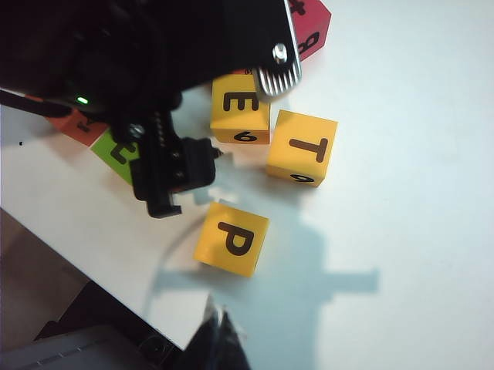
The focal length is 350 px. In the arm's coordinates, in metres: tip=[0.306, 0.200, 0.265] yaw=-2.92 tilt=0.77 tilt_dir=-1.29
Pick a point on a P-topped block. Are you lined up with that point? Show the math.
P-topped block: pixel (230, 240)
Where the gripper would land, going straight down: (258, 278)
Offset right in the image ≈ -0.020 m
Offset up in the image ≈ 0.032 m
Image right, in the arm's axes = (cos(yaw), sin(yaw)) = (cos(-2.92), sin(-2.92)) = (-0.976, -0.220)
Image up, in the arm's axes = (-sin(yaw), cos(yaw)) = (0.220, -0.976)
Move = offset right × image right + offset up × image up = -0.020 × (-0.976, -0.220) + 0.032 × (0.220, -0.976) = (0.027, -0.027) m
New position = tip + move = (0.306, 0.200) + (0.027, -0.027) = (0.333, 0.173) m
Distance to move = √(0.027² + (-0.027)²) = 0.038 m
Lined up (within 0.02 m)? 0.038 ≥ 0.02, so no
